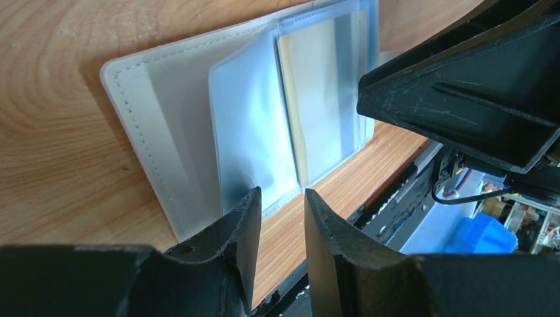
Quick one: the point at (408, 278) or the point at (216, 15), which is farther out from the camera?
the point at (216, 15)
Tell me how much more distant the point at (449, 153) is than the point at (210, 30).
0.276 meters
How far would I have to move to get from the point at (335, 102) to the point at (206, 195) in a straight line?
0.092 meters
Please verify whether the lens is less than 0.1 meters from the point at (335, 102). Reply YES or NO.
NO
How far do you reckon the point at (210, 30) is from the point at (226, 230)?
0.075 meters
For this image, determine the depth of the point at (206, 195).
0.131 meters
The point at (226, 230) is how far from the camera?
0.090 meters
In the actual world, the point at (408, 278) is how far from the point at (449, 153)?
0.408 meters
